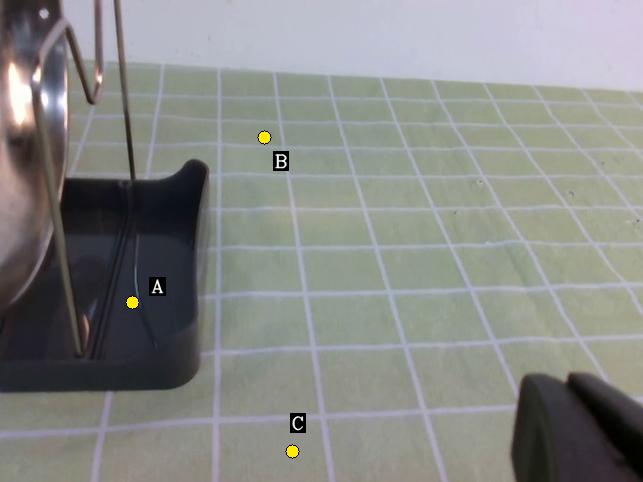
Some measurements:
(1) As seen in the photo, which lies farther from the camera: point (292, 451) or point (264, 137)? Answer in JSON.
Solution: {"estimate": "point (264, 137)"}
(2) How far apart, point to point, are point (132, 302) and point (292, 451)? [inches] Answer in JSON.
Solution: {"estimate_in": 5}
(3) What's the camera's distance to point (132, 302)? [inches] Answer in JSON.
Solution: {"estimate_in": 13}
